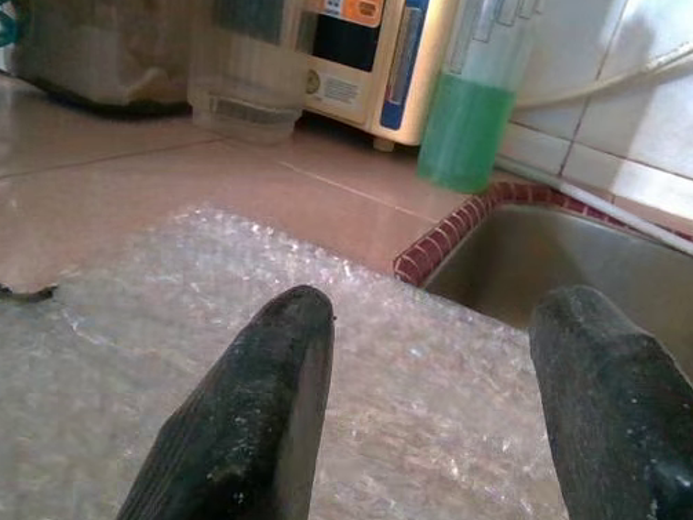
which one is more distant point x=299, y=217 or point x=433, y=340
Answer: Point x=299, y=217
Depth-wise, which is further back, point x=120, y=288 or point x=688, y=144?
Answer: Point x=688, y=144
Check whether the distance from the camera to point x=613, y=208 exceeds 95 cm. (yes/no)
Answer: No
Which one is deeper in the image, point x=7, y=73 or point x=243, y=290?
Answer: Point x=7, y=73
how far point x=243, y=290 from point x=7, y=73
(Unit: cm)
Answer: 37.2 cm
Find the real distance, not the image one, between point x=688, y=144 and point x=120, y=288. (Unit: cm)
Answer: 53.1 cm
